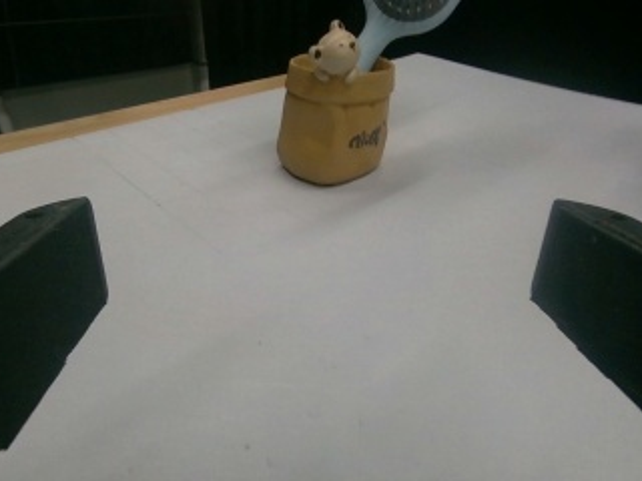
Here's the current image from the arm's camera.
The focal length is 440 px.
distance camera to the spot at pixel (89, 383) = 7 inches
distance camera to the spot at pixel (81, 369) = 7 inches
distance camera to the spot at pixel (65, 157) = 13 inches
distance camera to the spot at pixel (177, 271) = 9 inches
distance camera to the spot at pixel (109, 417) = 6 inches
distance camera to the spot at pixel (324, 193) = 12 inches
